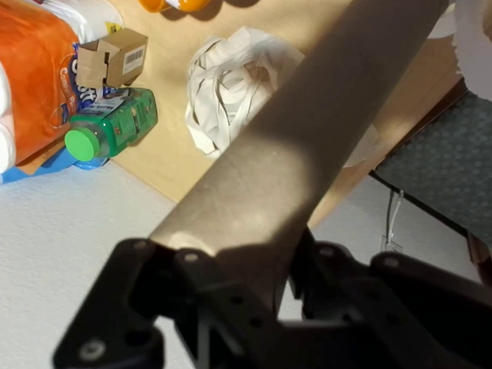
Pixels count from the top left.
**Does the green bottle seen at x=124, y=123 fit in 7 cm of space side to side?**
No

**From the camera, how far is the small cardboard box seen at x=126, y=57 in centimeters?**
Approx. 68.6 cm

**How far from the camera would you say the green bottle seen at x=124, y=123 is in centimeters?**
Approx. 69.9 cm

